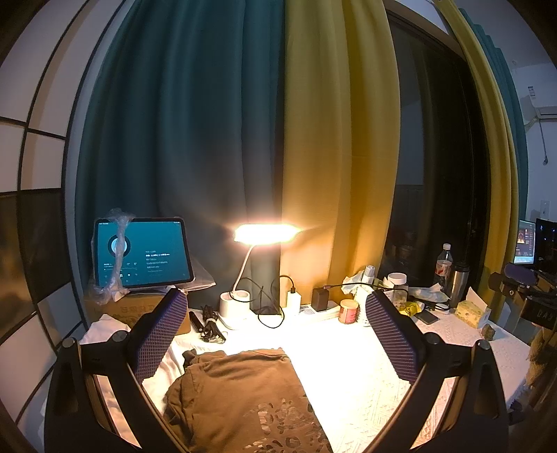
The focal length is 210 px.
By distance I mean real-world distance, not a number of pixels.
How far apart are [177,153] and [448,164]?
1.302 meters

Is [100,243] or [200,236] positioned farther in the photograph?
[200,236]

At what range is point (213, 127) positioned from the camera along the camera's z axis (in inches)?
17.94

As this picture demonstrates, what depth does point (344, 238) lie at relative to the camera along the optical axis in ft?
2.053

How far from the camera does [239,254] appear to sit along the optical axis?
564mm

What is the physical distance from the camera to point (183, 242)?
0.494m

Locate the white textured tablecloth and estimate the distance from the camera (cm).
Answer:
(352, 380), 35.2 cm

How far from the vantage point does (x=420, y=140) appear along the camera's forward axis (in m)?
0.956

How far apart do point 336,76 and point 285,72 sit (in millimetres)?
145

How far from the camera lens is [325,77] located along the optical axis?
45.3 cm

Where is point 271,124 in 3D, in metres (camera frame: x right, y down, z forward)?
(-0.013, -0.276, 0.512)

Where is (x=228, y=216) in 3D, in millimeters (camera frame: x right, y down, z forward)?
(-121, -33, 525)

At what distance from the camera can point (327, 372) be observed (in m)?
0.385

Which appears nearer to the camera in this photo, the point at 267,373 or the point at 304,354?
the point at 267,373

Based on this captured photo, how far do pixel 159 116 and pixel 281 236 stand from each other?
43.8cm

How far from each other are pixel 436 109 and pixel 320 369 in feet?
4.545

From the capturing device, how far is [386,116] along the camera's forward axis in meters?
0.491

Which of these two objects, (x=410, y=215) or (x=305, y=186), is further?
(x=410, y=215)
